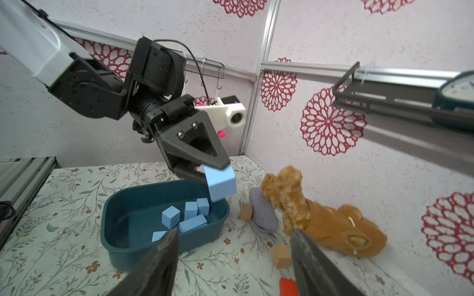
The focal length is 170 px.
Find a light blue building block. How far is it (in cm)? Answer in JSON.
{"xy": [221, 179], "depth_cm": 18.1}
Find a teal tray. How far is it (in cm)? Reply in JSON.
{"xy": [134, 208], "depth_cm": 39.9}
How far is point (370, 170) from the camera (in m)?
0.454
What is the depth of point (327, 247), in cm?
41.8
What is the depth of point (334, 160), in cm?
53.0
